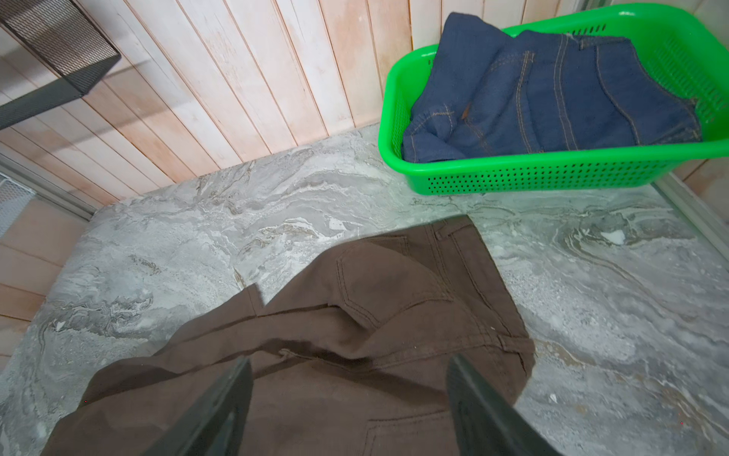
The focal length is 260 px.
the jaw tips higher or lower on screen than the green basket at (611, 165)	Lower
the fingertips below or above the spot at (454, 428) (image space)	Above
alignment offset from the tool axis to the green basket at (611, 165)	Right 29.3 centimeters and up 1.5 centimeters
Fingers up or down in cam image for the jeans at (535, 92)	Up
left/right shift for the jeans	Right 26.2 centimeters
